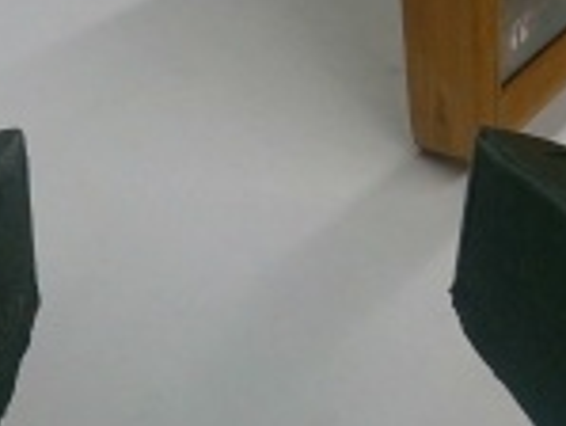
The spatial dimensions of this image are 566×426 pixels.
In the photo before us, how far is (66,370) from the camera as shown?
159mm

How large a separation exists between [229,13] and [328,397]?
13.0 centimetres

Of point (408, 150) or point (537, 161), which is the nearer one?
point (537, 161)

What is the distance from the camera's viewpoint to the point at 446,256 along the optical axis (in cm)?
20.1

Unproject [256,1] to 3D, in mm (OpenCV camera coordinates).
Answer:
(-9, -65, 257)

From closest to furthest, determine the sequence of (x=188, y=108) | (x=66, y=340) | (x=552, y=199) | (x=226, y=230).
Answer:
(x=552, y=199)
(x=66, y=340)
(x=226, y=230)
(x=188, y=108)

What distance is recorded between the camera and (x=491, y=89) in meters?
0.210

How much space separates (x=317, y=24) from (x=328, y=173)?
0.064 meters

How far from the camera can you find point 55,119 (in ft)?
0.671

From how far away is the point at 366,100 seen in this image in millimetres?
235

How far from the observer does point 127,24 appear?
236 mm

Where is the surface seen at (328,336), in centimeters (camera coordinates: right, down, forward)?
(0.9, 2.7, 17.8)

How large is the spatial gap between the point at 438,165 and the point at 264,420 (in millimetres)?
92

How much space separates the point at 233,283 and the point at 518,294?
0.101 meters

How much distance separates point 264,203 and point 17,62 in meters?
0.079

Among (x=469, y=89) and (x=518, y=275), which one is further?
(x=469, y=89)

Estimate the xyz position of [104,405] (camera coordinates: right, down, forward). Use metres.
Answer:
(-0.035, 0.037, 0.156)

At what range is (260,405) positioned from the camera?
16.3 cm

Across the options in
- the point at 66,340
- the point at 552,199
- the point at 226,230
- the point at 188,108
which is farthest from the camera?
the point at 188,108

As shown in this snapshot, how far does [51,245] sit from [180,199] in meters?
0.033

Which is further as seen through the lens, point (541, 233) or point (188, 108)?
point (188, 108)

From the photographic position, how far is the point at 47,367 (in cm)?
15.8

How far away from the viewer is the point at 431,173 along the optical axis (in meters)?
0.220
